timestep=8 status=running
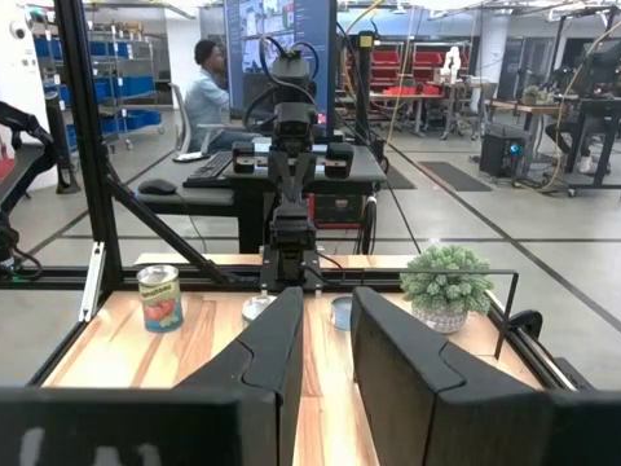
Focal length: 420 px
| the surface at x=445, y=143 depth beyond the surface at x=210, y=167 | 153 in. |
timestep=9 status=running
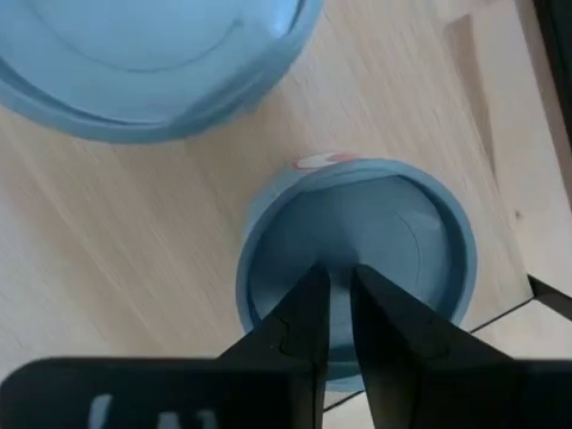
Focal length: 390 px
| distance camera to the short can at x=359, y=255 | 4 in. |
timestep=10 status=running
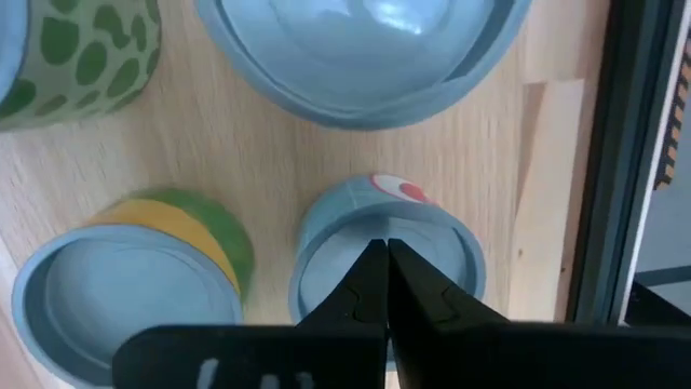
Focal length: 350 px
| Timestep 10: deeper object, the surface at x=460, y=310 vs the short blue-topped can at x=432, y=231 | The short blue-topped can at x=432, y=231. |
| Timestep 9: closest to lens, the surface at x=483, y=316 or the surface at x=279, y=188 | The surface at x=279, y=188. |
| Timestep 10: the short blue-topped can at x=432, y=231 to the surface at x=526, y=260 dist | 5 in. |
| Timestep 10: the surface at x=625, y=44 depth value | 7 in. |
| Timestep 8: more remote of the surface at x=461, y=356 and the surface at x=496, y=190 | The surface at x=496, y=190. |
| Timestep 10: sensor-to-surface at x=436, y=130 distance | 5 in. |
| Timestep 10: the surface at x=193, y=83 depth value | 5 in. |
